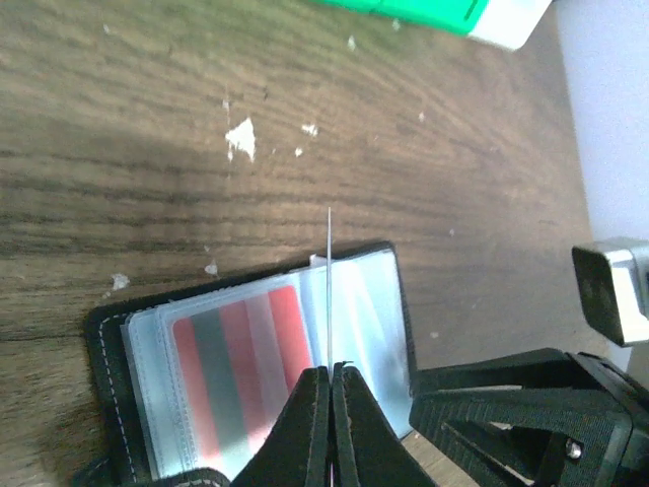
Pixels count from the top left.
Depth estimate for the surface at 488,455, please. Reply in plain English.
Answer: It's roughly 18.4 centimetres from the lens.
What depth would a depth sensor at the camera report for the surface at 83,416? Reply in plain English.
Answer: That's 11.5 centimetres.
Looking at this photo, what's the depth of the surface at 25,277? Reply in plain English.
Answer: About 11.0 centimetres from the camera.
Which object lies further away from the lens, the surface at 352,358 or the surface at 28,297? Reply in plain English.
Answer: Looks like the surface at 352,358.
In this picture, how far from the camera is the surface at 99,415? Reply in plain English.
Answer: Approximately 11.8 centimetres.
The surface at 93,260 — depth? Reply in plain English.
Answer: I'd say 12.3 centimetres.
